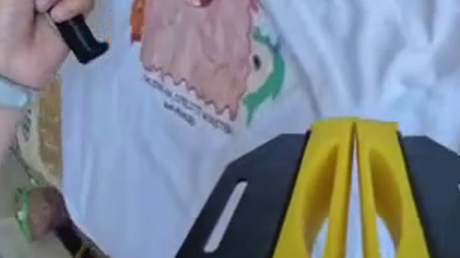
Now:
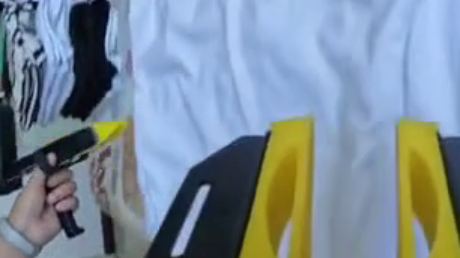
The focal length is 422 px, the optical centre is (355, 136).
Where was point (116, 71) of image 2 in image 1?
hidden
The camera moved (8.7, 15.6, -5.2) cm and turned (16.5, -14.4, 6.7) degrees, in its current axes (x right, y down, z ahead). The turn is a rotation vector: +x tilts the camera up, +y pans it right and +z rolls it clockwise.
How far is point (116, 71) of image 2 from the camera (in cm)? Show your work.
In image 1: hidden, so can't triangulate
Estimated depth ≈ 76.2 cm
